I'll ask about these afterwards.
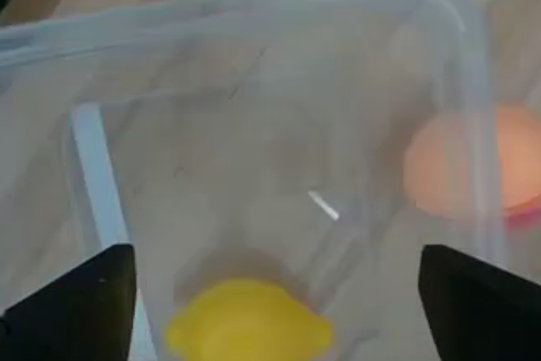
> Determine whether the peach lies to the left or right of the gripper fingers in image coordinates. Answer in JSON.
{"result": "right"}
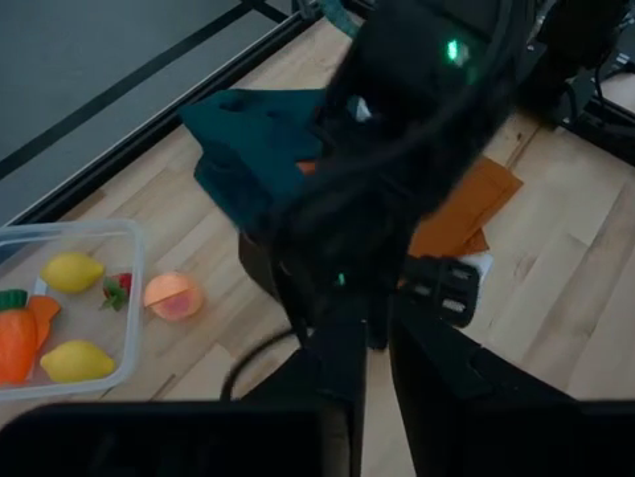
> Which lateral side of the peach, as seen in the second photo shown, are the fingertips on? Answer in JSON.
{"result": "right"}
